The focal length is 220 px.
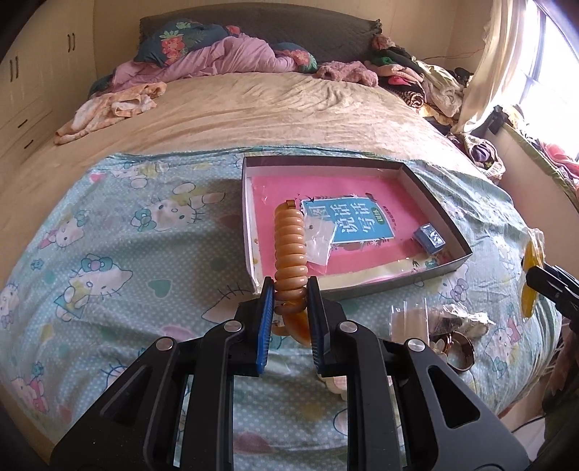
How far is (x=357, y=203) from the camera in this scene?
325 mm

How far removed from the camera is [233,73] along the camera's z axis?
3.486 ft

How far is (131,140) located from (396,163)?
622mm

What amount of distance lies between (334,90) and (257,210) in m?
0.938

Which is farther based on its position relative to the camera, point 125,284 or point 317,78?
point 317,78

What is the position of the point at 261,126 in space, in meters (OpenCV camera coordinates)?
(-0.066, -0.253, 0.496)

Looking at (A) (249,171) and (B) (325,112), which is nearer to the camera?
(A) (249,171)

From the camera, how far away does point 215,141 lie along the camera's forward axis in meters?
0.426

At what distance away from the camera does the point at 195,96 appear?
68.4 cm

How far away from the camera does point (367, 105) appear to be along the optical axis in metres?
0.810

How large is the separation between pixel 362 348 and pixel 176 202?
301 mm

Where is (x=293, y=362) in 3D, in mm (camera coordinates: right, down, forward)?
(4, 115, 171)

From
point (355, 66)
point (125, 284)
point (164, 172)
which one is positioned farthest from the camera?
point (355, 66)

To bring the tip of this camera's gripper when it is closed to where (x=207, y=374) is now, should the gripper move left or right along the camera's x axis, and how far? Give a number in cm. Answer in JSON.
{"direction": "left", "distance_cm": 2.4}

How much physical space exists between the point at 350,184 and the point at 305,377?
300 millimetres

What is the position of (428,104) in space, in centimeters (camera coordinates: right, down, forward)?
(109.0, -98.8, 128.4)

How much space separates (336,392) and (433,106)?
1929mm

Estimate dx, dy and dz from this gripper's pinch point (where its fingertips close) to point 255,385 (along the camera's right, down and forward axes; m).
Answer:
(-0.028, 0.097, 0.025)

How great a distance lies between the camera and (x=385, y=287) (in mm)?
218

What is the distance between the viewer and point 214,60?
0.985 m

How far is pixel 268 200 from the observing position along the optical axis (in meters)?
0.314

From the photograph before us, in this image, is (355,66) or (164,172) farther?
(355,66)

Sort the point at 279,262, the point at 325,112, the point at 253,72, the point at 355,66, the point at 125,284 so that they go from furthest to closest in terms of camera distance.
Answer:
the point at 355,66 → the point at 253,72 → the point at 325,112 → the point at 125,284 → the point at 279,262

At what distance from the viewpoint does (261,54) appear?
1.029 m

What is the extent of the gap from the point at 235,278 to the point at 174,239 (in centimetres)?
8.9

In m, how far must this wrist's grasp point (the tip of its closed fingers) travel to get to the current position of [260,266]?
0.115

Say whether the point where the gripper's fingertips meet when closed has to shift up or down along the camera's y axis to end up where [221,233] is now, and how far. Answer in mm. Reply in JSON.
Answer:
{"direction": "up", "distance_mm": 32}
